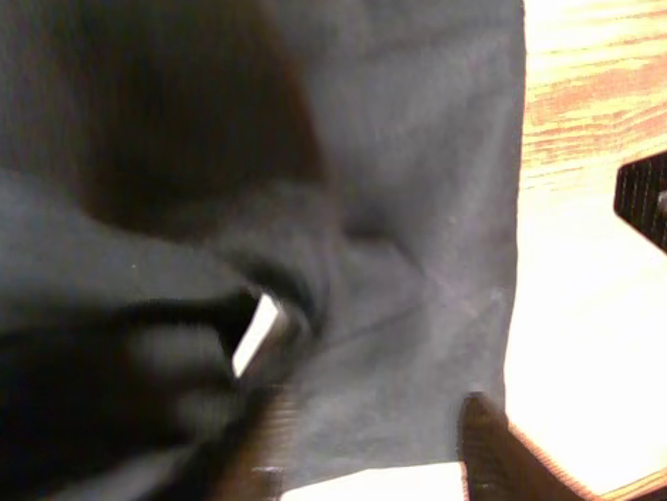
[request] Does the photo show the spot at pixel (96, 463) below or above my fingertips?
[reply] Below
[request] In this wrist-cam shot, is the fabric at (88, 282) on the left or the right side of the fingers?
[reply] Left
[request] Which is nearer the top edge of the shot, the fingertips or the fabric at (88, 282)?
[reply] The fabric at (88, 282)
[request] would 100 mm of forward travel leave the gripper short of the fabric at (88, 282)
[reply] Nope
